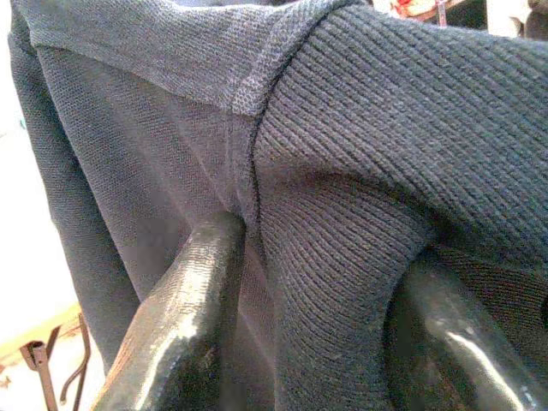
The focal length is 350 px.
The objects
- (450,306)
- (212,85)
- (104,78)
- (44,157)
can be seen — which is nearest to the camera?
(450,306)

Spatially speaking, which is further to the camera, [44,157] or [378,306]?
[44,157]

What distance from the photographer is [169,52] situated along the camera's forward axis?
88 millimetres

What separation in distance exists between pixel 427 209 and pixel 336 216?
16 mm

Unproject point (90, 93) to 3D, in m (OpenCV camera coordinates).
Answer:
(-0.066, -0.039, 0.121)

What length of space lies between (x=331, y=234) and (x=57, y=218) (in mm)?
145

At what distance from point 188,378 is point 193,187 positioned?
0.071 meters

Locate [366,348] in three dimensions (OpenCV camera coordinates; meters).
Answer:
(0.018, 0.029, 0.069)

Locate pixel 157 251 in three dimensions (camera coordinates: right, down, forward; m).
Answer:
(-0.053, 0.021, 0.151)

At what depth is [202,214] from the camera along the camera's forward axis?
0.116 metres

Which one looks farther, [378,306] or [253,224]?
[253,224]

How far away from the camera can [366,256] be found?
0.208ft

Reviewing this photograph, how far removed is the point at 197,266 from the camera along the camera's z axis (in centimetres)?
6.6

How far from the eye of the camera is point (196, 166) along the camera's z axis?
0.107 metres

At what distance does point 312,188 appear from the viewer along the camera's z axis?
7.0 centimetres

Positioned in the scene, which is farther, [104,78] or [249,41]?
[104,78]

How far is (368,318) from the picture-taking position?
66 mm

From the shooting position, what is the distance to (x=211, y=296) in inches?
2.41

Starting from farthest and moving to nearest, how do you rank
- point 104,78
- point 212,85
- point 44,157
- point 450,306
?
point 44,157, point 104,78, point 212,85, point 450,306

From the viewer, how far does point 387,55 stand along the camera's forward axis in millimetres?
60

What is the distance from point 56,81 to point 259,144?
0.321 feet

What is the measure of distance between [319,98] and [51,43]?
0.108 metres

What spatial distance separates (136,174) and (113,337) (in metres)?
0.096
